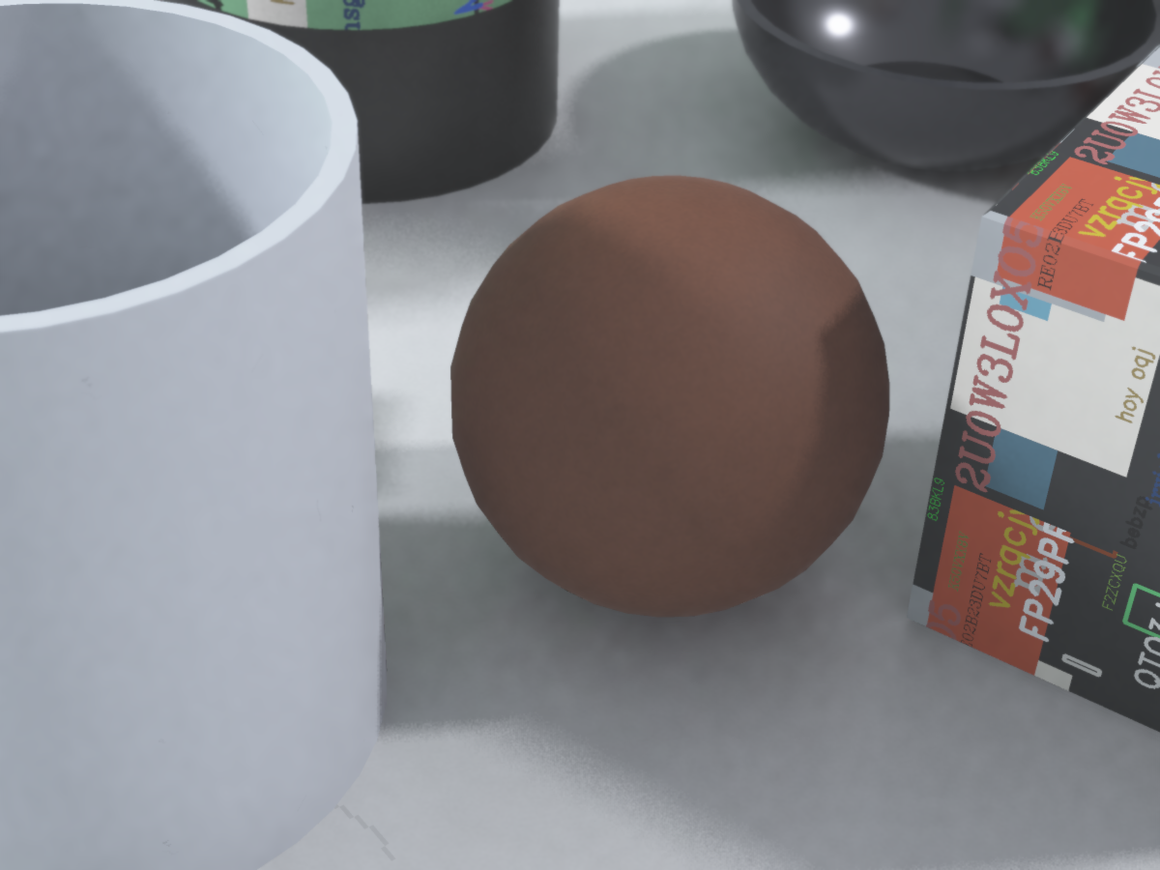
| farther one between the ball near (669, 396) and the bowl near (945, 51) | The bowl |
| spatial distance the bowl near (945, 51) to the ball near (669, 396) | 229 millimeters |
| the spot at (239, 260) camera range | 190 millimeters |
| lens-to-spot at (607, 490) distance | 244 millimeters |
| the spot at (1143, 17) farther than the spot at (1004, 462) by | 144 millimeters |
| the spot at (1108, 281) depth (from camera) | 233 millimeters |
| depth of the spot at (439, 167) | 382 millimeters |
